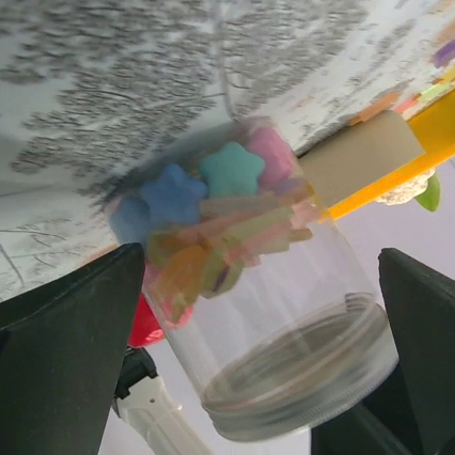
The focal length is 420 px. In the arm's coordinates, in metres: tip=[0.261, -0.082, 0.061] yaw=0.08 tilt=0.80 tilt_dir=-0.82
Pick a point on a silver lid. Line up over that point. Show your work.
Silver lid: at (299, 379)
Going straight down, the gripper lands at: (260, 253)
Offset right in the image ≈ -0.011 m (measured in the arm's xy plane; from this camera angle, the point appears right of the landing spot)
Offset up in the image ≈ 0.011 m (measured in the arm's xy plane; from this camera angle, the point appears below the landing spot)
Image right, in the arm's axes = (cos(yaw), sin(yaw)) = (cos(0.08), sin(0.08)) = (0.997, 0.080)
Image up, in the arm's axes = (-sin(yaw), cos(yaw)) = (-0.080, 0.997)
Move = offset right × image right + offset up × image up = -0.011 × (0.997, 0.080) + 0.011 × (-0.080, 0.997) = (-0.012, 0.010) m
Goal = tip + move = (0.261, -0.082) + (-0.012, 0.010) = (0.249, -0.072) m
Distance to move = √((-0.012)² + 0.010²) = 0.016 m
Already lined up (within 0.02 m)? 0.016 < 0.02, so yes
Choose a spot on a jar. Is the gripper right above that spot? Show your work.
Jar: at (283, 343)
Going straight down, the gripper lands at: (260, 253)
Offset right in the image ≈ -0.009 m (measured in the arm's xy plane; from this camera angle, the point appears right of the landing spot)
Offset up in the image ≈ 0.007 m (measured in the arm's xy plane; from this camera angle, the point appears below the landing spot)
Image right, in the arm's axes = (cos(yaw), sin(yaw)) = (cos(0.08), sin(0.08)) = (0.997, 0.080)
Image up, in the arm's axes = (-sin(yaw), cos(yaw)) = (-0.080, 0.997)
Move = offset right × image right + offset up × image up = -0.009 × (0.997, 0.080) + 0.007 × (-0.080, 0.997) = (-0.010, 0.006) m
Goal = tip + move = (0.261, -0.082) + (-0.010, 0.006) = (0.251, -0.076) m
Distance to move = √((-0.010)² + 0.006²) = 0.012 m
Lined up (within 0.02 m)? 0.012 < 0.02, so yes
